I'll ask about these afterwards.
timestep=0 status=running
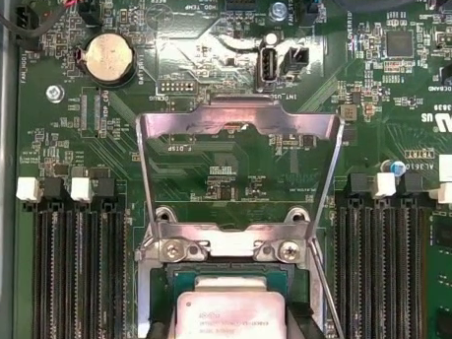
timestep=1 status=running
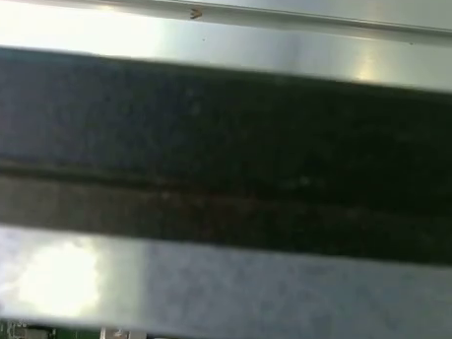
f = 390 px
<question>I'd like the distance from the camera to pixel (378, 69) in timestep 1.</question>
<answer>8 inches</answer>
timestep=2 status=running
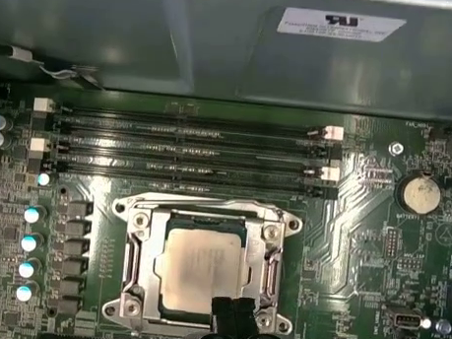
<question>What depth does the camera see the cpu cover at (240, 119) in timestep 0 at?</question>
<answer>6 inches</answer>
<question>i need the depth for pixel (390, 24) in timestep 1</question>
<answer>8 inches</answer>
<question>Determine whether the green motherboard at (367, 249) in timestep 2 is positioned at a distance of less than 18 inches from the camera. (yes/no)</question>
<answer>yes</answer>
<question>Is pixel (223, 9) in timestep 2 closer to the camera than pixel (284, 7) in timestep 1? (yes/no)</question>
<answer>yes</answer>
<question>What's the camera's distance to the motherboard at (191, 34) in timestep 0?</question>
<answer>6 inches</answer>
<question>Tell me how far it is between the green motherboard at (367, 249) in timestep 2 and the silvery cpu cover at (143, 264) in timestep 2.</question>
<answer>5 inches</answer>
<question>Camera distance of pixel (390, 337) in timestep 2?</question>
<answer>9 inches</answer>
